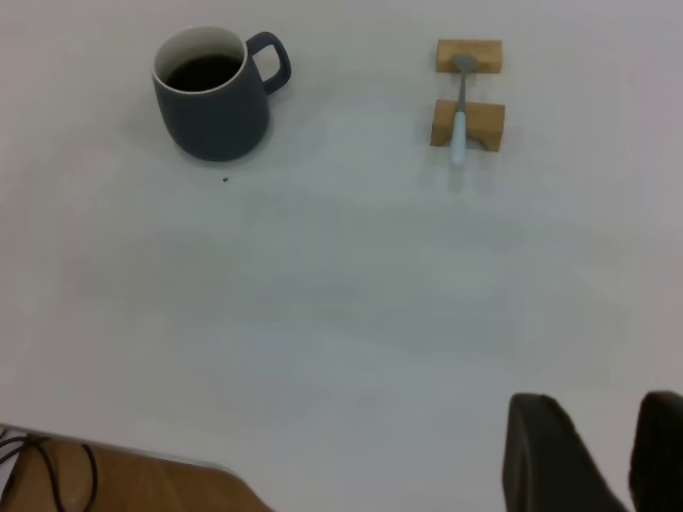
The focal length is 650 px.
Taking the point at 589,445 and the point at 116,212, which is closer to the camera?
the point at 589,445

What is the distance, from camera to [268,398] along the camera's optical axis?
0.475 meters

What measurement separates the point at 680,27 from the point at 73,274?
60.7 centimetres

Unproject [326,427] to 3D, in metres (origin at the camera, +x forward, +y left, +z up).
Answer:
(0.462, 0.007, -0.118)

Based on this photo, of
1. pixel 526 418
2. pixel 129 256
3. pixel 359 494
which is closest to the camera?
pixel 526 418

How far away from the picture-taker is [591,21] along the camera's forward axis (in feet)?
2.110

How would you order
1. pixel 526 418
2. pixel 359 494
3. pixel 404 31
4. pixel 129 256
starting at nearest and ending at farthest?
pixel 526 418 < pixel 359 494 < pixel 129 256 < pixel 404 31

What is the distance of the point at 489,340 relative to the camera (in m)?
0.488

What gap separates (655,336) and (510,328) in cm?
10.4

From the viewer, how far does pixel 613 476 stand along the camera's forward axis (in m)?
0.436

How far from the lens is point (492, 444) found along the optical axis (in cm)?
45.0

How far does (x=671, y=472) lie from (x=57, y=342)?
477 mm

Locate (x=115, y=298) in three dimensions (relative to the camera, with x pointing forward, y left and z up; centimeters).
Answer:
(52.3, 17.6, -2.9)

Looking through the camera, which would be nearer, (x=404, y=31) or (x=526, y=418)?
(x=526, y=418)

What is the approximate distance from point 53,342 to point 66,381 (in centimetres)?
3.6

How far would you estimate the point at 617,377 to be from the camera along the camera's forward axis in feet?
1.538

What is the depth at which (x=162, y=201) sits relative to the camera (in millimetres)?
567

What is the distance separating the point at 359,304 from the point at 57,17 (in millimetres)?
462

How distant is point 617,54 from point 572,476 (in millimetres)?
621

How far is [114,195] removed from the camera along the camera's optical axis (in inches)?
22.52

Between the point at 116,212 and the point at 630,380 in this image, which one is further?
the point at 116,212

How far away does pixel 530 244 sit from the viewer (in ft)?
1.725

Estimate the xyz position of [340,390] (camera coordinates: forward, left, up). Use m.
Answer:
(0.475, -0.004, -0.095)
